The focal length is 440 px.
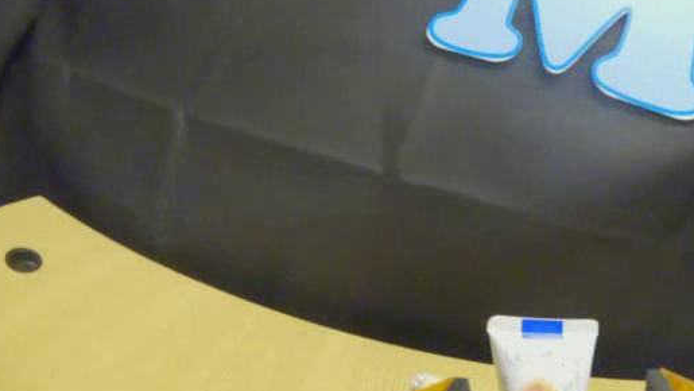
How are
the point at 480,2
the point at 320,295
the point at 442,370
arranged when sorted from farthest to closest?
the point at 320,295 → the point at 480,2 → the point at 442,370

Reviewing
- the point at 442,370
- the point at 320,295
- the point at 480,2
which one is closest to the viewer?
the point at 442,370

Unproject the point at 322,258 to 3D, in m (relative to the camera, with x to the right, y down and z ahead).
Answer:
(-0.040, 0.103, 0.644)

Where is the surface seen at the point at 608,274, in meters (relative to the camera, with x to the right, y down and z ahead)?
(0.382, 0.143, 0.550)

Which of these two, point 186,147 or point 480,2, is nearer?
point 480,2

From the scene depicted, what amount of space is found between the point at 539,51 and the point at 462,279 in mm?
394

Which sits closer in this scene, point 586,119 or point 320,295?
point 586,119

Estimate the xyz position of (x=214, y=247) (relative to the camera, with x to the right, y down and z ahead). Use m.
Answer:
(-0.223, 0.091, 0.681)

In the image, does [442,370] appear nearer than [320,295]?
Yes

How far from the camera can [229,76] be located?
653 mm

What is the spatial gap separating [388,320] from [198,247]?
0.334m

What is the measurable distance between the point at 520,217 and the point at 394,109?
25.2 cm

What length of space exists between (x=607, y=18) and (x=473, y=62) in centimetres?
22.1

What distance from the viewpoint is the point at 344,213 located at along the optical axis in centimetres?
63.0

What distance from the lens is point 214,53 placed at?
656 millimetres

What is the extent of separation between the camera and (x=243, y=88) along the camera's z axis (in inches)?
25.55

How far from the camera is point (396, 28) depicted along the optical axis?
592mm

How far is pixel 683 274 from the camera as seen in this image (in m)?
0.521

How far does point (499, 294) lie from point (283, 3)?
606 millimetres

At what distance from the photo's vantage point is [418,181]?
0.603 meters

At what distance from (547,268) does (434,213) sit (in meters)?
0.191

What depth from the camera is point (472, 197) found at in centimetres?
58.5

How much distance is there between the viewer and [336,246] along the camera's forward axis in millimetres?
638
